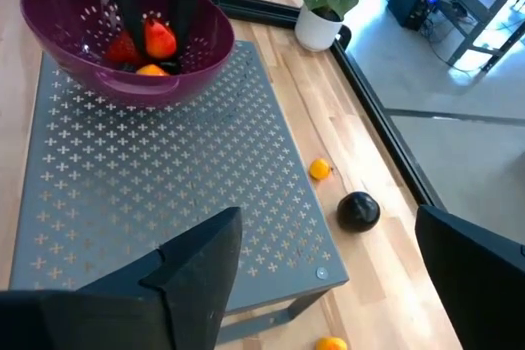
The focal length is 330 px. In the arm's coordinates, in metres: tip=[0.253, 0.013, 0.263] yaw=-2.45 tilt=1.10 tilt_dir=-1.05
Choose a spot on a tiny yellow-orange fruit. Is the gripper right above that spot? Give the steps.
Tiny yellow-orange fruit: pixel (320, 166)
Where the gripper would land: (255, 333)
Gap right in the image: about 0.093 m
Gap up in the image: about 0.263 m
Image right, in the arm's axes = (cos(yaw), sin(yaw)) = (cos(-2.45), sin(-2.45)) = (-0.770, -0.638)
Image up, in the arm's axes = (-sin(yaw), cos(yaw)) = (0.638, -0.770)
Move = gap right * image right + gap up * image up = 0.093 * (-0.770, -0.638) + 0.263 * (0.638, -0.770) = (0.096, -0.262) m
Target = tip + move = (0.253, 0.013) + (0.096, -0.262) = (0.349, -0.249) m
Length of the move = sqrt(0.096^2 + (-0.262)^2) = 0.279 m
Lined up (within 0.02 m)? 0.279 >= 0.02, so no
